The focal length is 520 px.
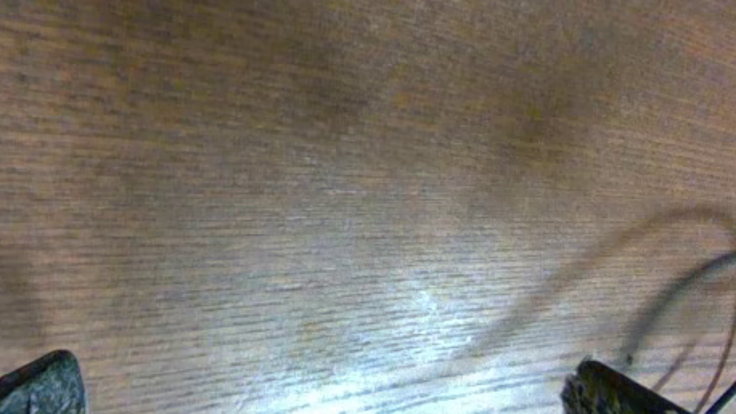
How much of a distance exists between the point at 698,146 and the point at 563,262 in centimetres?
6.8

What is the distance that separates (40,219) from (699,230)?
0.22 metres

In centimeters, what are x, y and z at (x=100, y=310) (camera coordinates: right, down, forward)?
(-5.6, 2.2, 10.5)

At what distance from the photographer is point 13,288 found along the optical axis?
0.10 meters

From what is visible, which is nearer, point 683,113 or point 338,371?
point 338,371

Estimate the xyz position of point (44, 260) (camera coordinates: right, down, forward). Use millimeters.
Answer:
(-63, 10, 97)

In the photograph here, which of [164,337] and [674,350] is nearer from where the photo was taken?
[164,337]

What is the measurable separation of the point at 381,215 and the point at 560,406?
11.5cm

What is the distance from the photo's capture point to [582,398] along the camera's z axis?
0.10m

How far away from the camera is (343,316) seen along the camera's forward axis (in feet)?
0.45

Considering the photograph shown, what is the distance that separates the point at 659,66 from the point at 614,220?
50 millimetres

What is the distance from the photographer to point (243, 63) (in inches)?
4.13

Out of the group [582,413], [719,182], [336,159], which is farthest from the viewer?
[719,182]

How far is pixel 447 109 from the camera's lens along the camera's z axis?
13.3 cm

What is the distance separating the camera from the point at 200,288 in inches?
4.50

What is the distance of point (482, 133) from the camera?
0.14m

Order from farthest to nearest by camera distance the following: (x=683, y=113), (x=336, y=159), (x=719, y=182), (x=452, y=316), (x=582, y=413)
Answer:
(x=719, y=182) → (x=683, y=113) → (x=452, y=316) → (x=336, y=159) → (x=582, y=413)

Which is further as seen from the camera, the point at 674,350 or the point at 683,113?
the point at 674,350

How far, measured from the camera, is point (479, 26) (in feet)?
0.43

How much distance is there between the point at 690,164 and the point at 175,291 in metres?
0.18

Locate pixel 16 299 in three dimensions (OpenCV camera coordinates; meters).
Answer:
(-0.068, 0.018, 0.097)

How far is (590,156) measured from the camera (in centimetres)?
16.3

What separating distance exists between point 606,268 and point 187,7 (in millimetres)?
156
